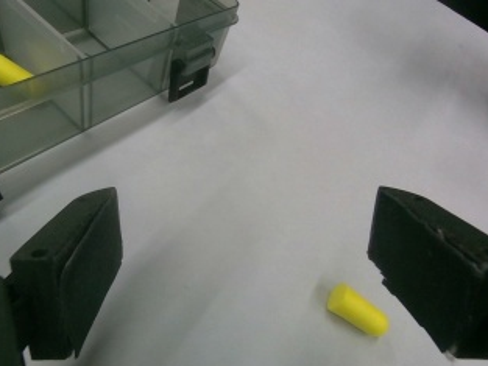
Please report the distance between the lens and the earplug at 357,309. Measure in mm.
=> 134mm
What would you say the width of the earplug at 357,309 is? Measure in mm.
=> 12mm
